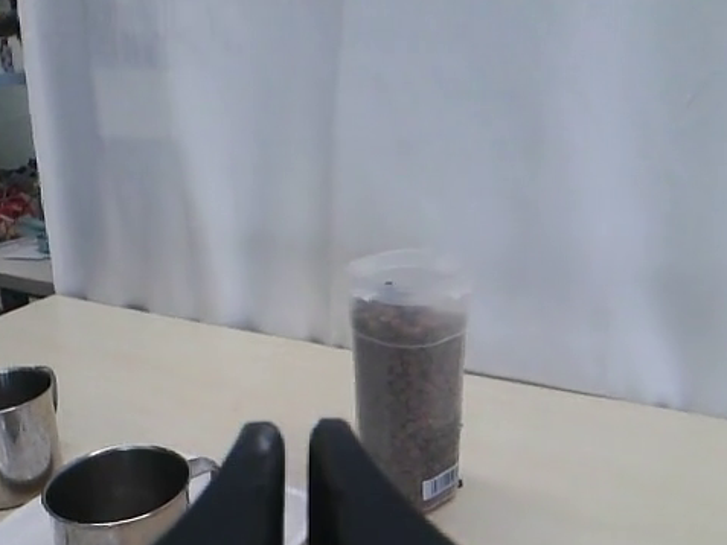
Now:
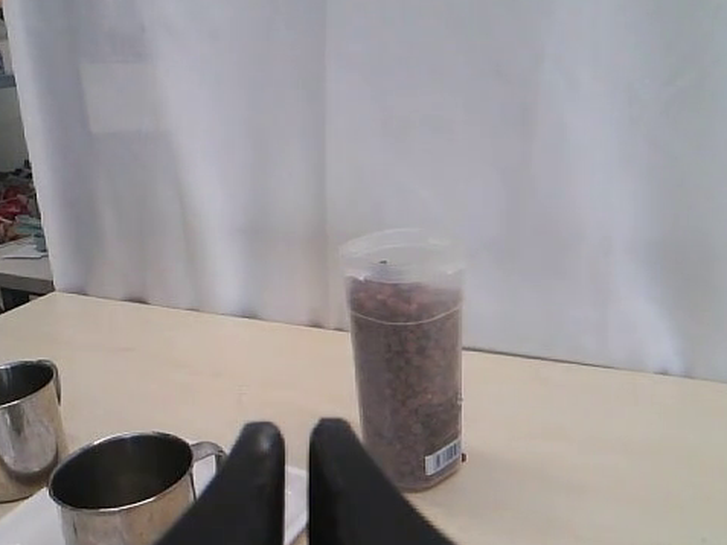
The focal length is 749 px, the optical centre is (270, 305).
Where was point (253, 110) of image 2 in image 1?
[263, 123]
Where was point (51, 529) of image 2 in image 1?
[42, 539]
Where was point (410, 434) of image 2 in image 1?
[408, 459]
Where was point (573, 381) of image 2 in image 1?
[573, 409]
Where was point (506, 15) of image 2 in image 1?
[521, 41]
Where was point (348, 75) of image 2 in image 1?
[359, 92]
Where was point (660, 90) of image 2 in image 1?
[672, 123]
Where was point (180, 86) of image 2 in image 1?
[191, 95]
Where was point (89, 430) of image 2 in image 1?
[85, 439]
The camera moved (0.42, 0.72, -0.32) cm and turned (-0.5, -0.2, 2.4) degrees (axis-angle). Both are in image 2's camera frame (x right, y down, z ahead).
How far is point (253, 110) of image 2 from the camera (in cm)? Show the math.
In image 1: (263, 123)
Lens distortion: small
Corrected for the turn = (263, 123) rotated by (0.5, 0.2, -2.4) degrees = (258, 116)
Shift in y = 116 - 110 = 6 px, too small to triangulate
Depth ≈ 76.6 cm
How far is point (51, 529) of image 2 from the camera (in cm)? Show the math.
In image 1: (42, 539)
Lens distortion: small
Corrected for the turn = (42, 539) rotated by (0.5, 0.2, -2.4) degrees = (55, 541)
Shift in y = 541 - 529 = 12 px
Pixels from centre = 541 - 305 = 236 px
Depth = (focal length × move down - pixels from centre × move ahead) / shift = (749 × 0.72 - 236 × (-0.32)) / 12 = (539.28 - (-75.52)) / 12 = 614.8 / 12 = 51.2 cm
